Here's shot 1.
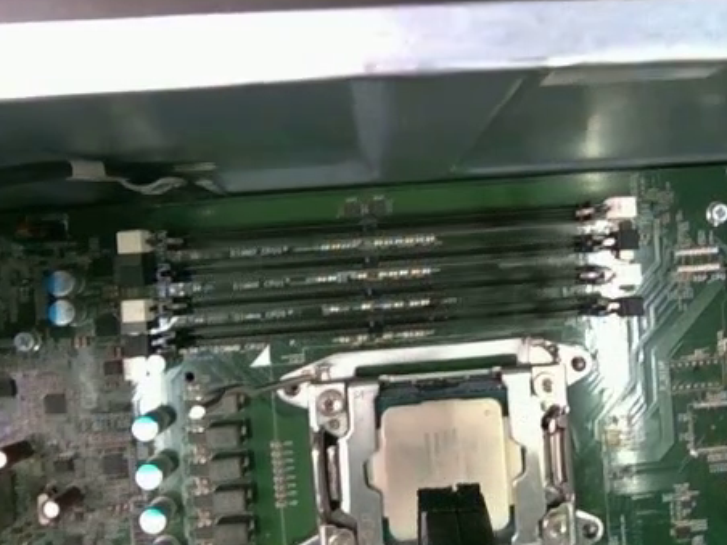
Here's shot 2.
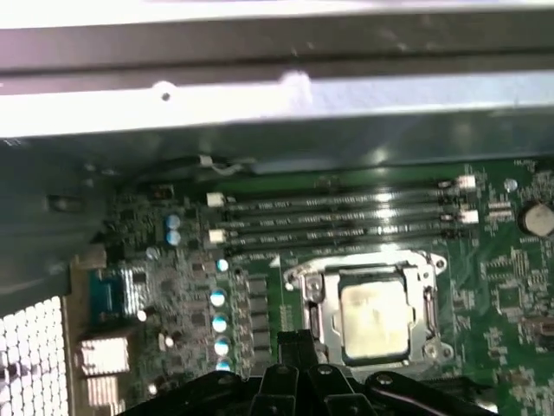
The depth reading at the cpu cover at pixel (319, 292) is 20.6 cm.
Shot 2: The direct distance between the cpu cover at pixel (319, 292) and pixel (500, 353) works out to 12.5 cm.
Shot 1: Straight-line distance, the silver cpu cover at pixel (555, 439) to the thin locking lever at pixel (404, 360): 5.5 cm.
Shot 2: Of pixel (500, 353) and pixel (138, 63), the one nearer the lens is pixel (138, 63).
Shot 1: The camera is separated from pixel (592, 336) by 20.7 cm.
